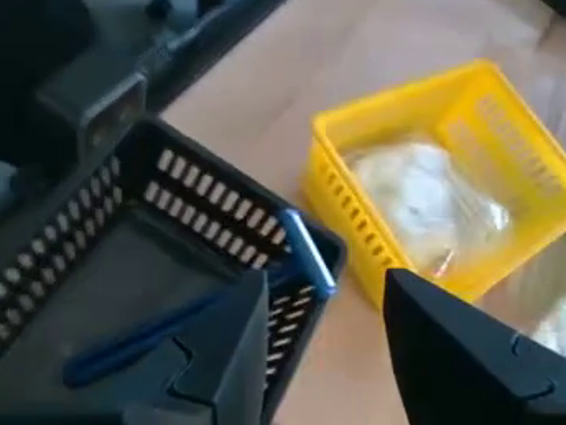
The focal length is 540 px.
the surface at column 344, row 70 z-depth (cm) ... 36.9
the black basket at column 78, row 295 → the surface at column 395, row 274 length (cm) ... 18.0
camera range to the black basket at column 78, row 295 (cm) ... 24.1
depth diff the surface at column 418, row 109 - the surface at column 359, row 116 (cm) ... 4.3
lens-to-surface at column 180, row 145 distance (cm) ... 23.6
